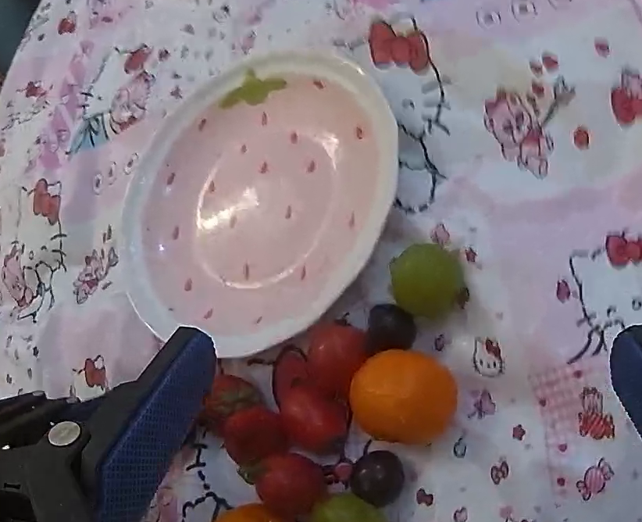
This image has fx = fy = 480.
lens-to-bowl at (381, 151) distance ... 249 mm.
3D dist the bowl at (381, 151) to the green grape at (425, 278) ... 81 mm.
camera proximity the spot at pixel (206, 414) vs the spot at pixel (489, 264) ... The spot at pixel (489, 264).
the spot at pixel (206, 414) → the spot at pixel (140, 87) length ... 275 mm.
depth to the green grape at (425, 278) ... 204 mm.
